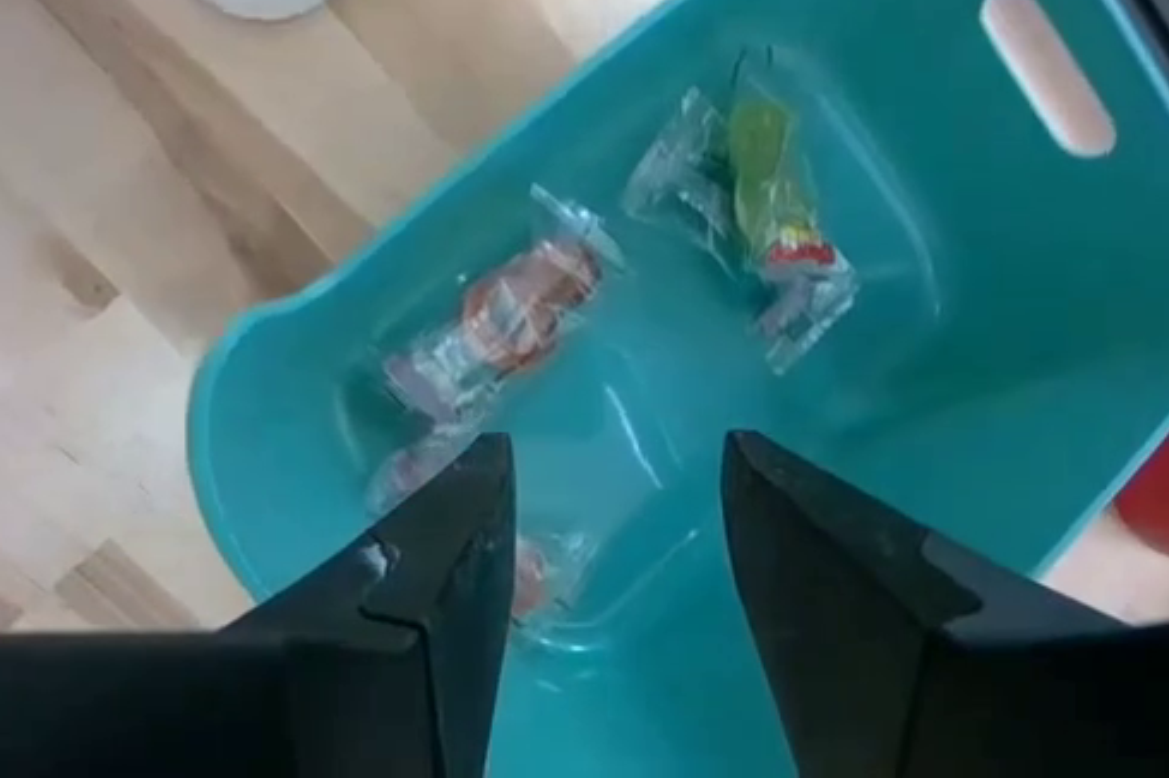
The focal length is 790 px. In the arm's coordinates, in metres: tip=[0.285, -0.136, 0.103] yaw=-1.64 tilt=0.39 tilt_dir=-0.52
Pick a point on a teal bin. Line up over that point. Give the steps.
Teal bin: at (764, 346)
Spot straight below the gripper: (535, 405)
Error right in the image ≈ 0.068 m
Error up in the image ≈ 0.016 m
Image right, in the arm's axes = (cos(yaw), sin(yaw)) = (cos(-1.64), sin(-1.64)) = (-0.069, -0.998)
Image up, in the arm's axes = (-sin(yaw), cos(yaw)) = (0.998, -0.069)
Move = error right × image right + error up × image up = 0.068 × (-0.069, -0.998) + 0.016 × (0.998, -0.069) = (0.011, -0.069) m
Goal = tip + move = (0.285, -0.136) + (0.011, -0.069) = (0.296, -0.205) m
Distance to move = √(0.011² + (-0.069)²) = 0.070 m
Already lined up (within 0.02 m)? 0.070 ≥ 0.02, so no
